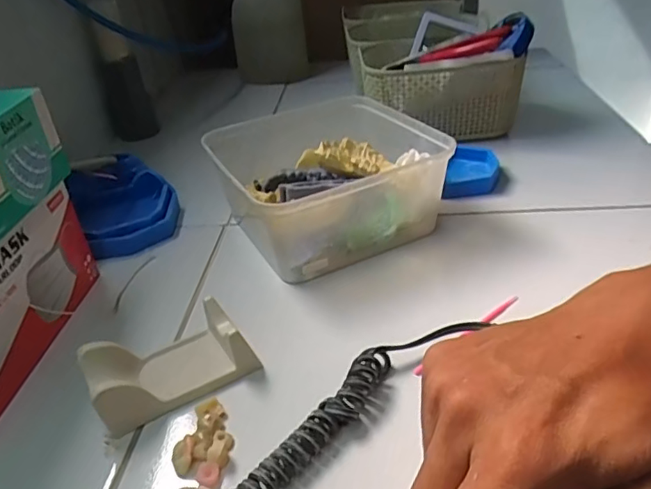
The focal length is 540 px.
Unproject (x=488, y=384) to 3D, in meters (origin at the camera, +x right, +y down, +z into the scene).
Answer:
(0.060, 0.051, 0.200)

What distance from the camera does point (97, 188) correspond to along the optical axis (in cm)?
48.9

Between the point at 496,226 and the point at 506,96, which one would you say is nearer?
the point at 496,226

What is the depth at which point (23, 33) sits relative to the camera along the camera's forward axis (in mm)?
565

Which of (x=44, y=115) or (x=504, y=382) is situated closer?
(x=504, y=382)

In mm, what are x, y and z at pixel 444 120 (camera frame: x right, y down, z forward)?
(121, -125, 552)

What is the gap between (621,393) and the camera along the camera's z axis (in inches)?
7.40

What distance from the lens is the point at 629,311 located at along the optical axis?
8.78 inches

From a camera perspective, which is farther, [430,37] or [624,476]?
[430,37]

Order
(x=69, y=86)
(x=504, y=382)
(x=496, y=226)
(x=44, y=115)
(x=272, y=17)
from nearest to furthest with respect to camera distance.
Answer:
(x=504, y=382) → (x=44, y=115) → (x=496, y=226) → (x=69, y=86) → (x=272, y=17)

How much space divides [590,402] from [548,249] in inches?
9.29

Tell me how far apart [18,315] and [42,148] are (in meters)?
0.106

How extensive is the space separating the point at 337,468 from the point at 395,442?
32mm

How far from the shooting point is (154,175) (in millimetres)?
493

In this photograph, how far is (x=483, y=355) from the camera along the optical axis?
219mm

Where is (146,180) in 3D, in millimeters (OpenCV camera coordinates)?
(-163, -58, 495)

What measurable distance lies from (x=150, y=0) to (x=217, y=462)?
698mm

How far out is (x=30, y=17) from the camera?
0.559 meters

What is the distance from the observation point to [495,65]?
51.4 cm

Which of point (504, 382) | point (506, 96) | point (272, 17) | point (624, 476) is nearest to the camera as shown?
point (624, 476)

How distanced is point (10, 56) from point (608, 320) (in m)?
0.614

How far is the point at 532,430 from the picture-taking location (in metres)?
0.180

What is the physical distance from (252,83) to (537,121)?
437 millimetres
